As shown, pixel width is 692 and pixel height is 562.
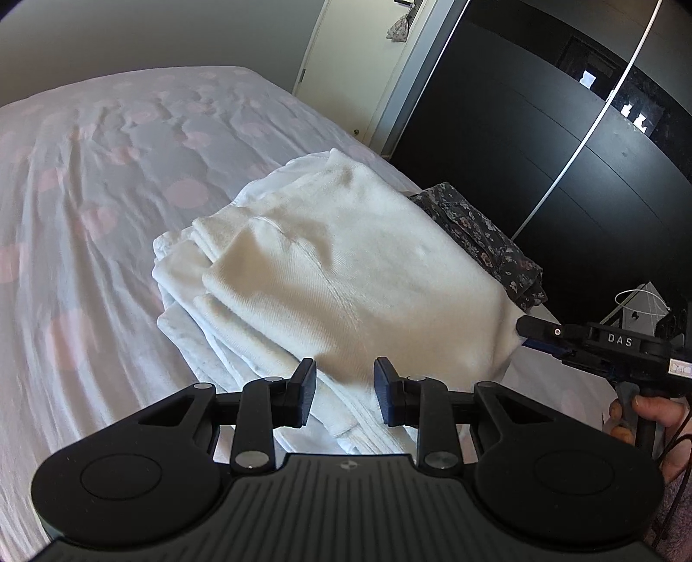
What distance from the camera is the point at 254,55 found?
1.689m

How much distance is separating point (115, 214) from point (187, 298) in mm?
267

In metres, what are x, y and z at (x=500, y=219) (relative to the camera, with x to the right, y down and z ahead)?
(0.781, -0.352, 1.502)

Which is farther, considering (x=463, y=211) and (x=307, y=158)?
(x=463, y=211)

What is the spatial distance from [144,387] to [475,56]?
182.2 cm

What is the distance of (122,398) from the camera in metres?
0.232

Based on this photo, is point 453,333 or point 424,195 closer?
point 453,333

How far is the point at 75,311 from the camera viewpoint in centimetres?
25.6

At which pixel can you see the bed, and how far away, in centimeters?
[107,195], 37.2 centimeters

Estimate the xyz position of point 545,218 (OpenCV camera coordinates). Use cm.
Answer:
(94.6, -33.4, 131.1)

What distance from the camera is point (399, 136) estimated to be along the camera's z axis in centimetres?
177.3

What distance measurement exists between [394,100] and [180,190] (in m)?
1.596

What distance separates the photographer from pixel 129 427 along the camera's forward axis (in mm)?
60

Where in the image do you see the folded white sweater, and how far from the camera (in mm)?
(346,277), 234 mm

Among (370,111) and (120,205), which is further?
(370,111)

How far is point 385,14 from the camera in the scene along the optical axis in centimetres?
138.4

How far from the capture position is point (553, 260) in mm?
1340

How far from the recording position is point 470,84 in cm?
133.3

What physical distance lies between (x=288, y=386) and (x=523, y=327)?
0.727 feet
